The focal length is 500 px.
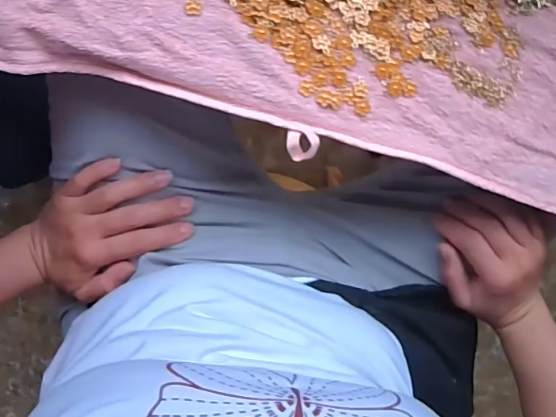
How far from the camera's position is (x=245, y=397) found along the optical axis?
231 mm

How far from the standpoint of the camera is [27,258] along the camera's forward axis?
381mm

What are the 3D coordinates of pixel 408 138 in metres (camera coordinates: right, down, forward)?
(0.086, -0.044, 0.319)

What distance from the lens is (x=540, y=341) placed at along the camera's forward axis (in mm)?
380

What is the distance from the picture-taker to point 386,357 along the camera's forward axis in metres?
0.336

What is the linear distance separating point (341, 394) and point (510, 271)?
0.197 meters

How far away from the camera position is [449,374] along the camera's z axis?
37.9 centimetres

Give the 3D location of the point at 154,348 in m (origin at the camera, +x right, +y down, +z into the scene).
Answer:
(-0.071, 0.087, 0.287)

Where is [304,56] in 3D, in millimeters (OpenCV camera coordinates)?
(17, -93, 296)

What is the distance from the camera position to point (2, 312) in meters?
0.840

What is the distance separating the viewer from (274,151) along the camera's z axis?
81.8 centimetres

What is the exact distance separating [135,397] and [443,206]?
293mm

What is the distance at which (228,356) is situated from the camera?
11.31 inches

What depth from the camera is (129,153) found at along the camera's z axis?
0.365 metres
